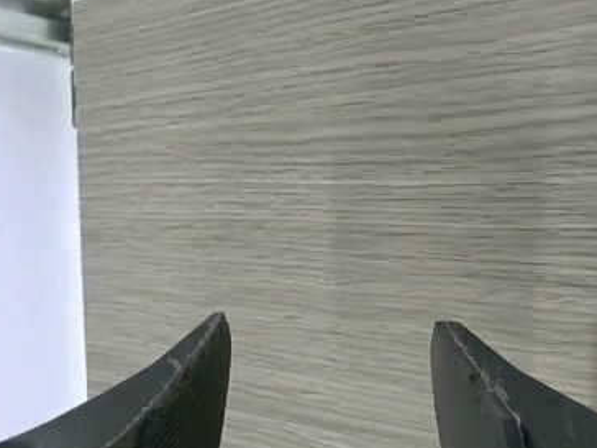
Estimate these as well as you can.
Q: is point <497, 235> behind point <140, 248> depth-wise
A) No B) Yes
A: A
Q: Which one is farther, camera-wise: point <61, 40> or point <194, 306>?
A) point <194, 306> B) point <61, 40>
A: B
Q: Let me know the depth of point <107, 38>.
A) 42.0 centimetres B) 28.2 centimetres
A: B
